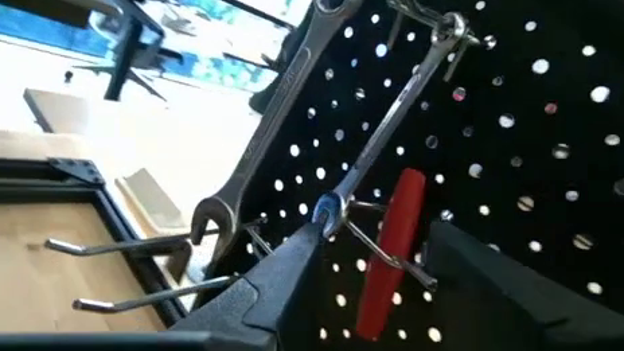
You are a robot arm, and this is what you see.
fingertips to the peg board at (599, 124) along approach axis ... 6 cm
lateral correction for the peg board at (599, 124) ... right
